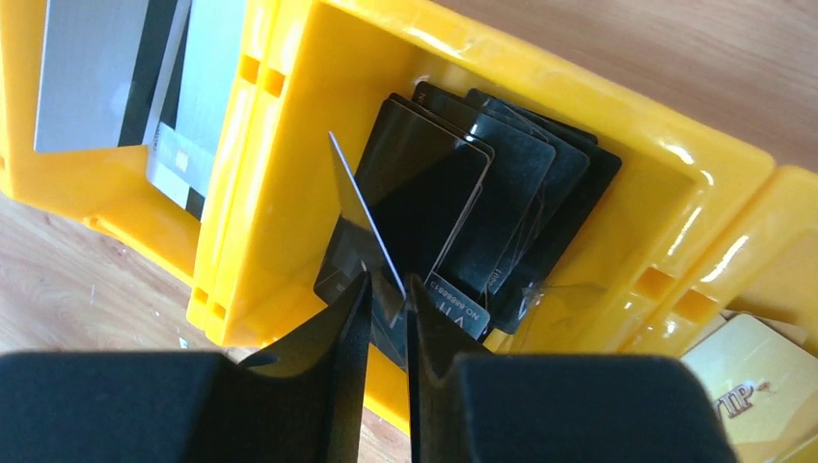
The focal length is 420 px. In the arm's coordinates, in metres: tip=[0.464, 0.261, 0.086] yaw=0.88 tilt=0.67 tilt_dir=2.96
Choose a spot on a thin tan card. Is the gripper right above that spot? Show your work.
Thin tan card: pixel (756, 371)
Spot straight below the gripper: (421, 252)
Gap right in the picture ≈ 0.133 m
Gap up in the picture ≈ -0.037 m
Picture right, in the arm's axes = (cos(yaw), sin(yaw)) = (cos(0.88), sin(0.88)) = (0.637, 0.771)
Picture up, in the arm's axes = (-sin(yaw), cos(yaw)) = (-0.771, 0.637)
Move = gap right · picture right + gap up · picture up = 0.133 · (0.637, 0.771) + (-0.037) · (-0.771, 0.637) = (0.113, 0.079) m
Target = tip + move = (0.464, 0.261) + (0.113, 0.079) = (0.577, 0.340) m
Length of the move = √(0.113² + 0.079²) = 0.138 m
Lined up (within 0.02 m)? 0.138 ≥ 0.02, so no
